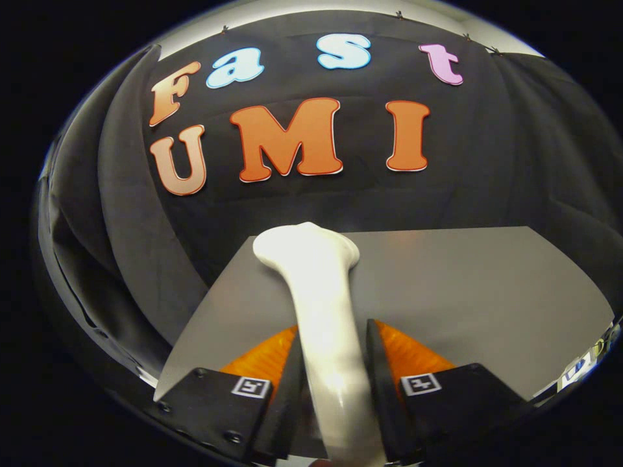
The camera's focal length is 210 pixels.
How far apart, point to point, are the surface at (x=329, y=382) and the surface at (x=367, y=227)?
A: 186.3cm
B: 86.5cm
B

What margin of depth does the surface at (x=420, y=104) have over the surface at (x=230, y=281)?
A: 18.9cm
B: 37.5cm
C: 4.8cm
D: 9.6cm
B

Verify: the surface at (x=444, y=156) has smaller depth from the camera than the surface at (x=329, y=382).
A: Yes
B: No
B

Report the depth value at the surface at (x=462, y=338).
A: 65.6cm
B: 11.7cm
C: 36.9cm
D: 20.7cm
B

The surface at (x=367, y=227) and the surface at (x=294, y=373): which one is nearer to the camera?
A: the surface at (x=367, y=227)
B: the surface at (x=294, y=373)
B

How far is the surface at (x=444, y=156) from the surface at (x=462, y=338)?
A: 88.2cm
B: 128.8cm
A

